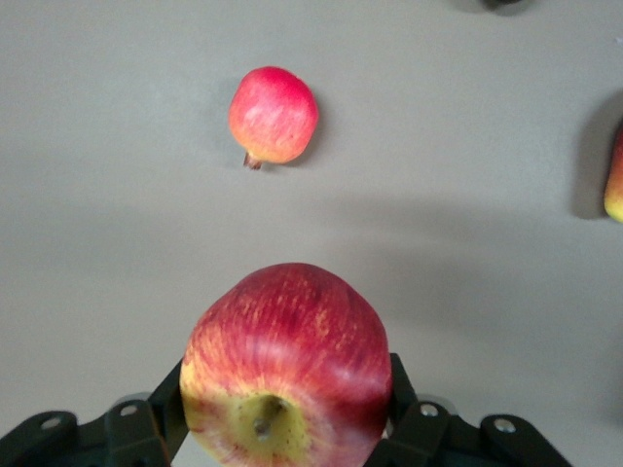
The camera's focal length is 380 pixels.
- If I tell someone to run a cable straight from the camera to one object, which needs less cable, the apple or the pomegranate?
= the apple
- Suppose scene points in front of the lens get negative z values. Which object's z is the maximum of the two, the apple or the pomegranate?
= the apple
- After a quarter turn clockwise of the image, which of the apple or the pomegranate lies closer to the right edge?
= the pomegranate
